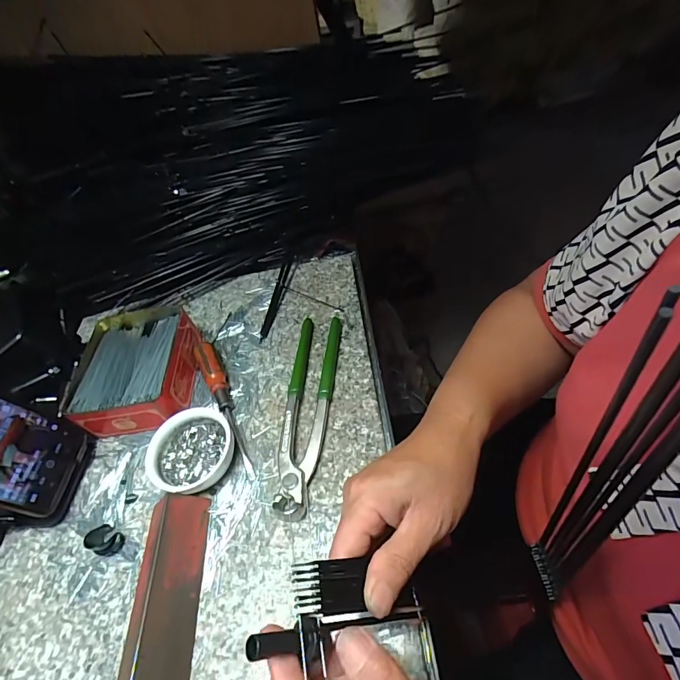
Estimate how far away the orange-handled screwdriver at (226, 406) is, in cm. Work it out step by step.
Edge pixels: (198, 342), (255, 476)
Physical size across the line of sight ≈ 13.8 cm
Size in the image = sqrt((255 - 198)^2 + (476 - 342)^2) = 146 px
Focal length ≈ 400 px
Depth = focal length * physical size / size in the image = 400 * 13.8 / 146 = 37.8 cm
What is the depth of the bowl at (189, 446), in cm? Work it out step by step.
Edge pixels: (146, 452), (234, 452)
Physical size across the line of sight ≈ 7.6 cm
Size in the image = 234 - 146 = 88 px
Depth = focal length * physical size / size in the image = 400 * 7.6 / 88 = 34.5 cm
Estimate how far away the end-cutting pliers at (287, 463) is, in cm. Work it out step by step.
Edge pixels: (332, 318), (290, 521)
Physical size across the line of sight ≈ 19.0 cm
Size in the image = sqrt((332 - 290)^2 + (521 - 318)^2) = 207 px
Depth = focal length * physical size / size in the image = 400 * 19.0 / 207 = 36.7 cm
